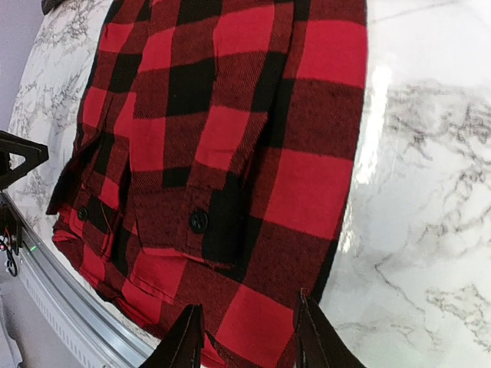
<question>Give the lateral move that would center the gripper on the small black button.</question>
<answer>Left by 0.9 in</answer>
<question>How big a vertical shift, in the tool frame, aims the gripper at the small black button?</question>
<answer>Up by 0.3 in</answer>
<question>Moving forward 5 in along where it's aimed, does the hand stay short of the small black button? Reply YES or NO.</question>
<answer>NO</answer>
